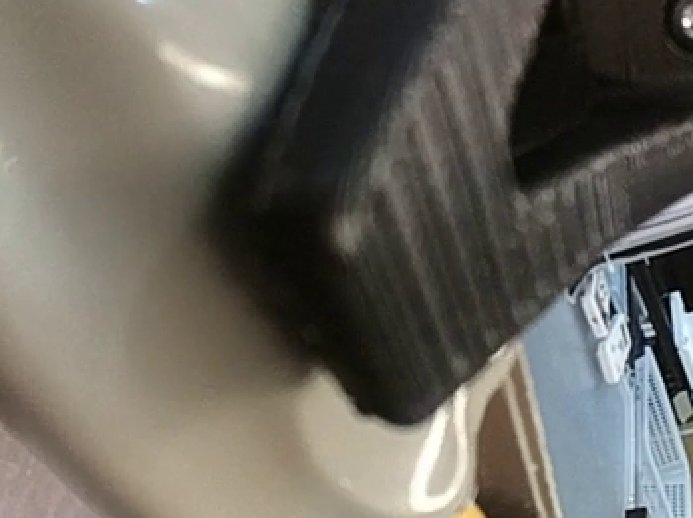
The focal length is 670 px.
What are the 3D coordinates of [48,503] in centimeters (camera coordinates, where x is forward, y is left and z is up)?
(18.5, 9.3, -7.5)

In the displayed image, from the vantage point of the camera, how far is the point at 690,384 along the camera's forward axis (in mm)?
1182

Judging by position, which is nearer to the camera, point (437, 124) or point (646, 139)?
point (437, 124)

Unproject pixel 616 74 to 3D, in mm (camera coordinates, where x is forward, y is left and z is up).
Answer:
(72, -31, 22)

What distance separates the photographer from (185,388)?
32mm

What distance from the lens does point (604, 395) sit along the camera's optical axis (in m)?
0.702

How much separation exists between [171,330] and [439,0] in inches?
0.82

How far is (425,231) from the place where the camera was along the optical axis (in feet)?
0.107

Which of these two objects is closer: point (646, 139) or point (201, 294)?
point (201, 294)

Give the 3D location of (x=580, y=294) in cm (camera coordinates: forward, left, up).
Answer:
(69.9, -25.5, -4.1)

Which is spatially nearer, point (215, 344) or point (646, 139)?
point (215, 344)

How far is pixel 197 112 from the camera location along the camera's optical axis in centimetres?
2.8

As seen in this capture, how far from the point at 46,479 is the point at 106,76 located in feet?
0.647

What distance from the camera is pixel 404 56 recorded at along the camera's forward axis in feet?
0.101

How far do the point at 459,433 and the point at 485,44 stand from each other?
0.108 feet

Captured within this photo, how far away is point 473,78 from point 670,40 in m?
0.048

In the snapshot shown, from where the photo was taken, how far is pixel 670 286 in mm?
1247

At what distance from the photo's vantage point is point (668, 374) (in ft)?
3.851

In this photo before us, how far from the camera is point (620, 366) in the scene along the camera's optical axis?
27.72 inches

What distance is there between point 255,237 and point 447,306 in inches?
0.44
